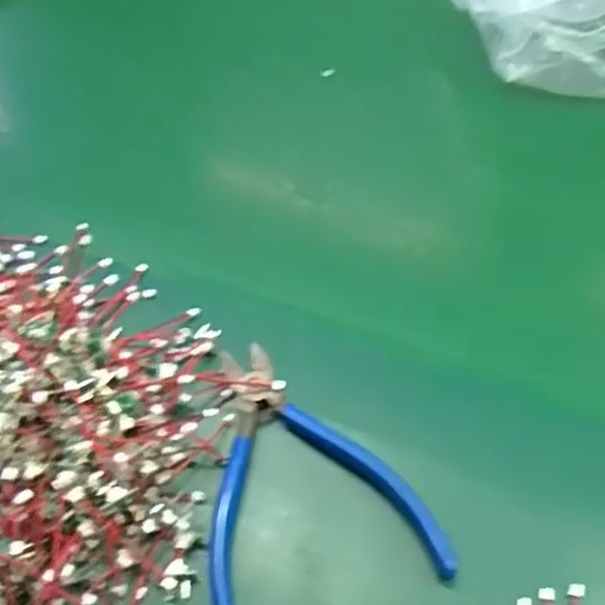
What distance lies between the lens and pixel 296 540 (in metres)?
0.329

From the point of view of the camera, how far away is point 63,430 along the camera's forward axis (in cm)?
32.1

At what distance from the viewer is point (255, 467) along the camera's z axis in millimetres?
354

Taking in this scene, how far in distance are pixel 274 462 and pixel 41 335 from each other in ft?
0.410

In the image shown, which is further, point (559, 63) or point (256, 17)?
point (256, 17)

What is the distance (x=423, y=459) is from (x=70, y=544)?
731 millimetres

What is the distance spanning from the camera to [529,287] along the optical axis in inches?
40.96

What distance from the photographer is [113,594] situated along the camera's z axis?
0.312m

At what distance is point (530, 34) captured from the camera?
1.670 ft

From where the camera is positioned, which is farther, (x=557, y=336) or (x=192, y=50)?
(x=557, y=336)

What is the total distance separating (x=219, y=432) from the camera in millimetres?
360

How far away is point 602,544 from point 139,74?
2.550ft

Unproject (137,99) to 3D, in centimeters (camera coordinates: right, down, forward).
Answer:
(-18.8, -22.7, 86.8)

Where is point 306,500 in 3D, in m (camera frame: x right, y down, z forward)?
(0.001, 0.091, 0.342)

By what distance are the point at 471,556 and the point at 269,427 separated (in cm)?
67.1

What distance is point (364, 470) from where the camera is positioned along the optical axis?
1.146 ft

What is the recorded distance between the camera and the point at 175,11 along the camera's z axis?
838 mm

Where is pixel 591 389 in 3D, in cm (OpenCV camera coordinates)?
(36.0, 11.0, 95.1)

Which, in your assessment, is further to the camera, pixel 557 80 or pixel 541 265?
pixel 541 265

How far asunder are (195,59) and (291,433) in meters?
0.620

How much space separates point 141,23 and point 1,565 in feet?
2.222

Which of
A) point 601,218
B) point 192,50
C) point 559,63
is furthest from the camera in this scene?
point 601,218

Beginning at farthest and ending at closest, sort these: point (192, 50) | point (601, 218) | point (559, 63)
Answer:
point (601, 218)
point (192, 50)
point (559, 63)
